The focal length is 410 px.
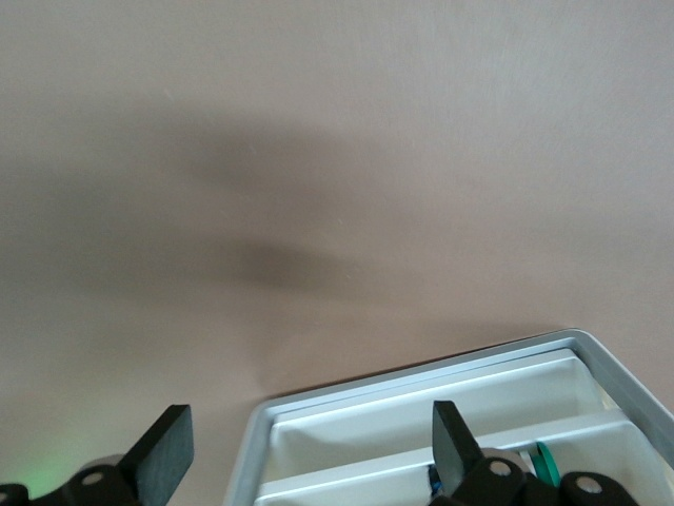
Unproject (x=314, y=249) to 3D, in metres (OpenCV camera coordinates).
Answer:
(-0.019, -0.006, 0.307)

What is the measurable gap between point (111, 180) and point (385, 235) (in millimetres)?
202

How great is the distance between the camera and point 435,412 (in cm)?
13.9

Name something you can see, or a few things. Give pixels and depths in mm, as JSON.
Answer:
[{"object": "drawer", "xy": [421, 406], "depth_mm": 326}]

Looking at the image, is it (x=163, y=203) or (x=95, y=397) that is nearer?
(x=163, y=203)

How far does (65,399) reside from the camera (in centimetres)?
37.4

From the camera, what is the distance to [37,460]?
1.331 feet

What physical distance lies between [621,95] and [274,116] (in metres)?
0.223

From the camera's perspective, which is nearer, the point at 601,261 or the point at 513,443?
the point at 513,443

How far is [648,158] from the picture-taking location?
27.2 centimetres

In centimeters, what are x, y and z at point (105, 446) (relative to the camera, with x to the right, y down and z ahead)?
(-23.0, 18.5, 39.6)

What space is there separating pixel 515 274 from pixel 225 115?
0.239 metres

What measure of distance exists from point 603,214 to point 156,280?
33.9 cm

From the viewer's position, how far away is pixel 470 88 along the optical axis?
25.9cm

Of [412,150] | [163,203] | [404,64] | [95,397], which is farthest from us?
[95,397]

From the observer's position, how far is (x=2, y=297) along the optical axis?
33.2cm

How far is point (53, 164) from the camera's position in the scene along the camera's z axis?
0.287 metres

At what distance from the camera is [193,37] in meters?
0.252
